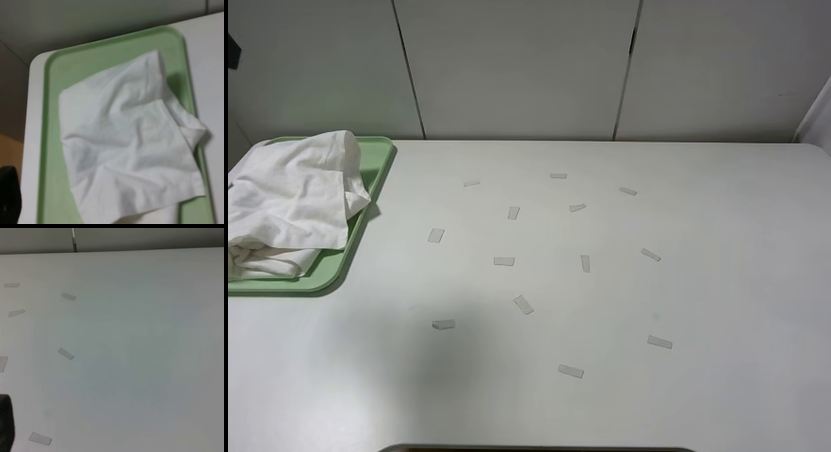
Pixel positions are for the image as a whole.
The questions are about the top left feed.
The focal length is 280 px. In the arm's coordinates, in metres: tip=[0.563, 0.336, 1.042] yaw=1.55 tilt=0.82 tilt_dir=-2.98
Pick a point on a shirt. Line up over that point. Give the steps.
Shirt: pixel (128, 140)
Spot straight below the gripper: (169, 217)
Offset right in the image ≈ -0.049 m
Offset up in the image ≈ 0.101 m
Image right, in the arm's axes = (cos(yaw), sin(yaw)) = (cos(1.55), sin(1.55)) = (0.021, 1.000)
Image up, in the arm's axes = (-sin(yaw), cos(yaw)) = (-1.000, 0.021)
Move = offset right * image right + offset up * image up = -0.049 * (0.021, 1.000) + 0.101 * (-1.000, 0.021) = (-0.102, -0.047) m
Target = tip + move = (0.563, 0.336) + (-0.102, -0.047) = (0.461, 0.289) m
Length of the move = sqrt((-0.102)^2 + (-0.047)^2) = 0.112 m
Lined up before moving (within 0.02 m)? 0.112 >= 0.02, so no
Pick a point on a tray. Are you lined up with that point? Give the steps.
Tray: pixel (90, 61)
Spot straight below the gripper: (169, 217)
Offset right in the image ≈ -0.128 m
Offset up in the image ≈ 0.277 m
Image right, in the arm's axes = (cos(yaw), sin(yaw)) = (cos(1.55), sin(1.55)) = (0.021, 1.000)
Image up, in the arm's axes = (-sin(yaw), cos(yaw)) = (-1.000, 0.021)
Move = offset right * image right + offset up * image up = -0.128 * (0.021, 1.000) + 0.277 * (-1.000, 0.021) = (-0.280, -0.122) m
Target = tip + move = (0.563, 0.336) + (-0.280, -0.122) = (0.283, 0.214) m
Length of the move = sqrt((-0.280)^2 + (-0.122)^2) = 0.305 m
Lined up (within 0.02 m)? 0.305 >= 0.02, so no
